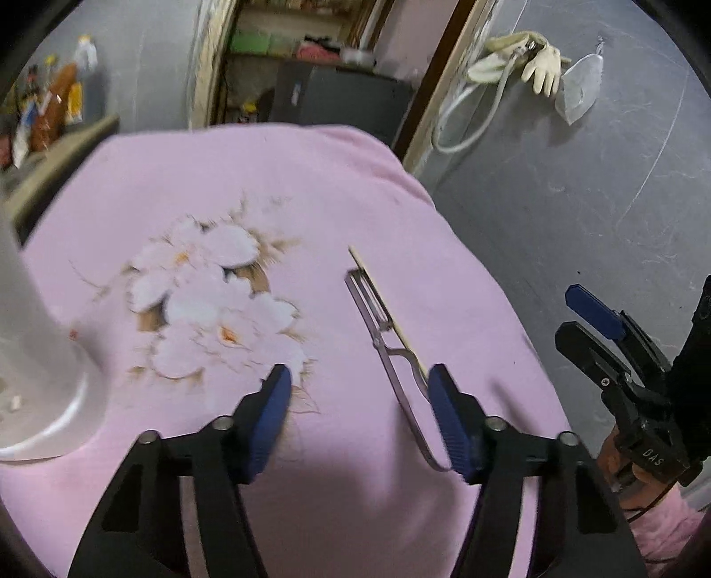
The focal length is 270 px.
Depth of the metal peeler located at (387, 356) from the viewer? No need to be exact. Answer in a sentence. The camera is 17 centimeters from the metal peeler located at (387, 356).
Distance from the metal peeler located at (387, 356) to the pink cloth located at (338, 187)? No need to be exact. Tell me briefly. approx 20 centimeters
Give an estimate of the distance between pixel (399, 77) and the thin wooden stick located at (404, 339). No need to be exact. Answer in a sentence. My estimate is 148 centimeters.
Find the depth of pixel (472, 233). No need to be exact. Tell me briefly. About 84 centimeters.
